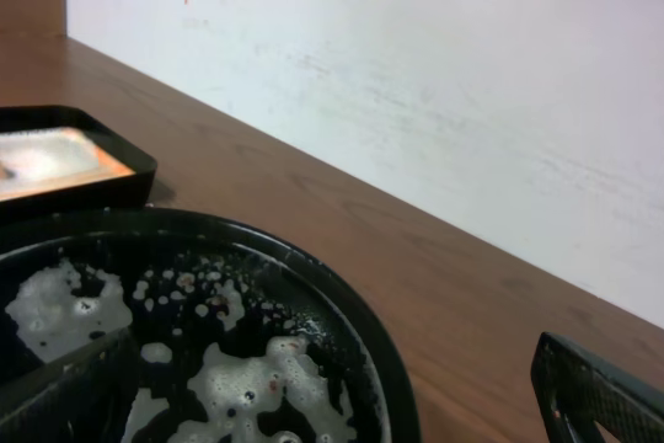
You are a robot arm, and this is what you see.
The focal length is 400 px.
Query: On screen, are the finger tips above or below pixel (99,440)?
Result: above
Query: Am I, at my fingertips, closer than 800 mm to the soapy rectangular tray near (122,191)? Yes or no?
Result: yes
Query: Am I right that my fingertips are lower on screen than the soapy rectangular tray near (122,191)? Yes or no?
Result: yes
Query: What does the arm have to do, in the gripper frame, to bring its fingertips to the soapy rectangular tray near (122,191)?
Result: left by 206 mm, down by 65 mm, forward by 292 mm
